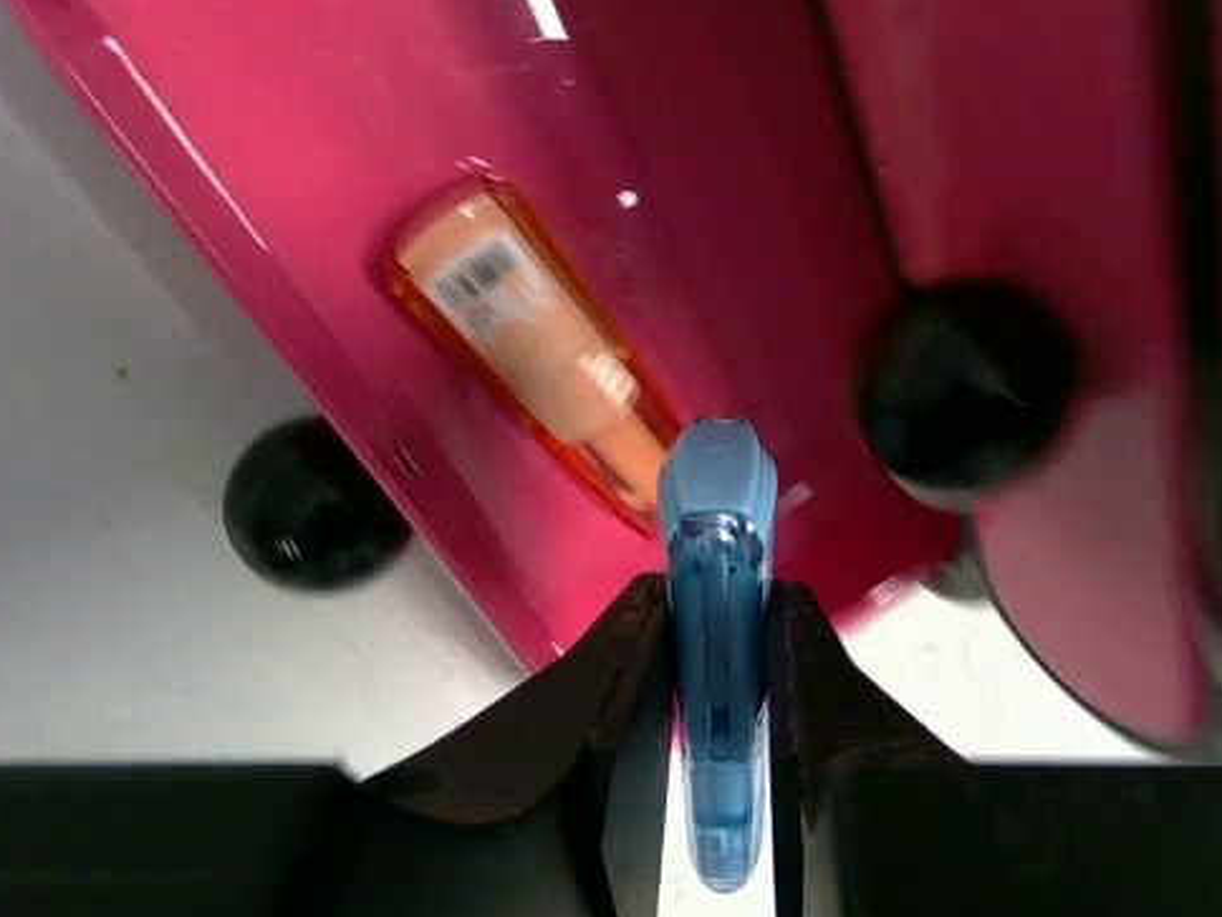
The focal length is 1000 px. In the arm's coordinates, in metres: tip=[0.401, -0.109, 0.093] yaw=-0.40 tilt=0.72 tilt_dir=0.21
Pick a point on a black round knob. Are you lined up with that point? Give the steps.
Black round knob: pixel (309, 519)
Spot straight below the gripper: (547, 452)
Gap right in the image ≈ -0.047 m
Gap up in the image ≈ 0.007 m (as if seen from straight overhead; perspective puts the point's pixel below the landing spot)
Image right, in the arm's axes = (cos(yaw), sin(yaw)) = (cos(-0.40), sin(-0.40)) = (0.921, -0.389)
Image up, in the arm's axes = (-sin(yaw), cos(yaw)) = (0.389, 0.921)
Move = gap right × image right + gap up × image up = -0.047 × (0.921, -0.389) + 0.007 × (0.389, 0.921) = (-0.041, 0.025) m
Goal = tip + move = (0.401, -0.109) + (-0.041, 0.025) = (0.360, -0.084) m
Length of the move = √((-0.041)² + 0.025²) = 0.048 m
Lined up (within 0.02 m)? 0.048 ≥ 0.02, so no
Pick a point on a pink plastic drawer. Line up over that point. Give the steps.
Pink plastic drawer: pixel (314, 49)
Spot straight below the gripper: (547, 452)
Gap right in the image ≈ -0.026 m
Gap up in the image ≈ 0.074 m
Image right, in the arm's axes = (cos(yaw), sin(yaw)) = (cos(-0.40), sin(-0.40)) = (0.921, -0.389)
Image up, in the arm's axes = (-sin(yaw), cos(yaw)) = (0.389, 0.921)
Move = gap right × image right + gap up × image up = -0.026 × (0.921, -0.389) + 0.074 × (0.389, 0.921) = (0.005, 0.078) m
Goal = tip + move = (0.401, -0.109) + (0.005, 0.078) = (0.406, -0.031) m
Length of the move = √(0.005² + 0.078²) = 0.078 m
Already lined up (within 0.02 m)? 0.078 ≥ 0.02, so no
